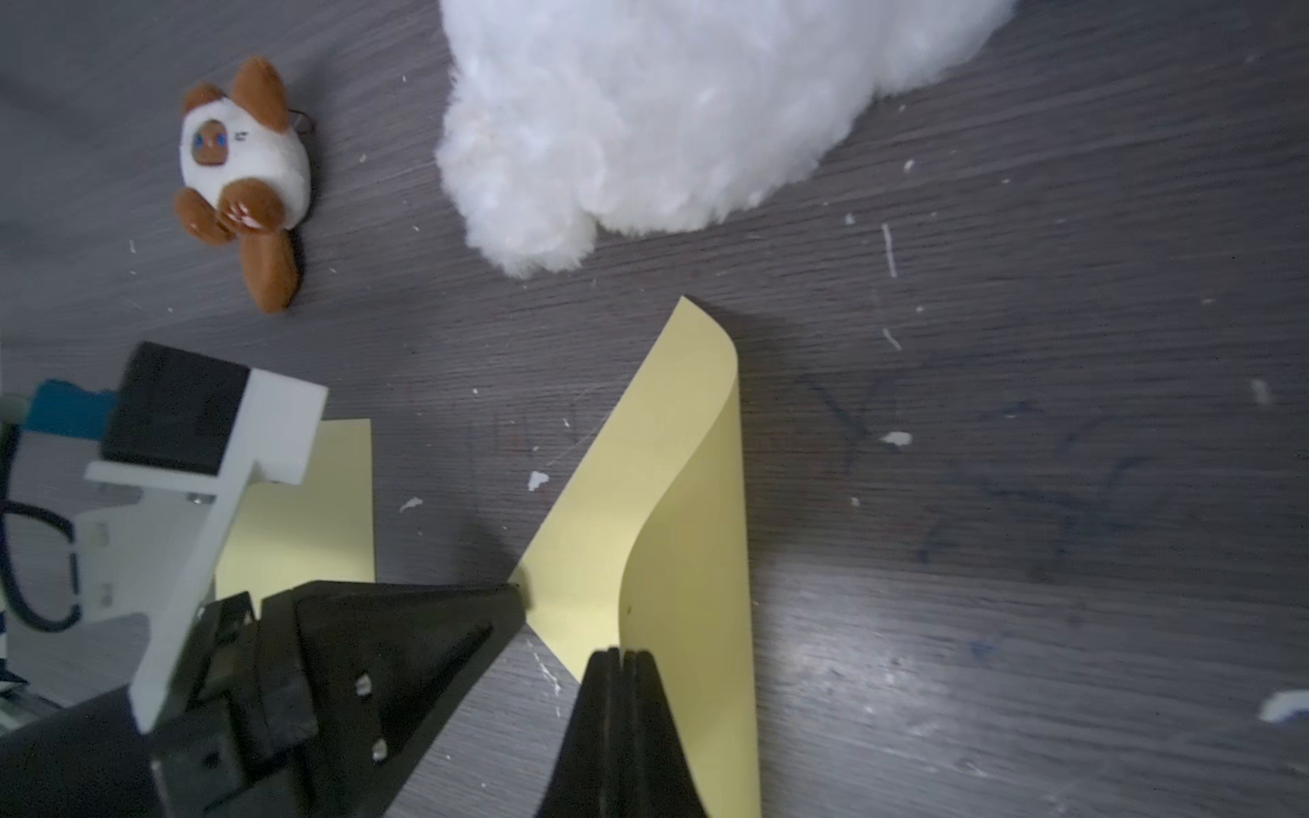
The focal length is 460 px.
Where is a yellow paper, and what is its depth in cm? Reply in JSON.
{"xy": [320, 529], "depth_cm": 25.2}
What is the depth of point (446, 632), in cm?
16.4
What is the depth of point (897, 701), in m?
0.147
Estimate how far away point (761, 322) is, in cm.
16.2
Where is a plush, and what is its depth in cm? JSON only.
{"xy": [243, 200], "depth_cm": 22.2}
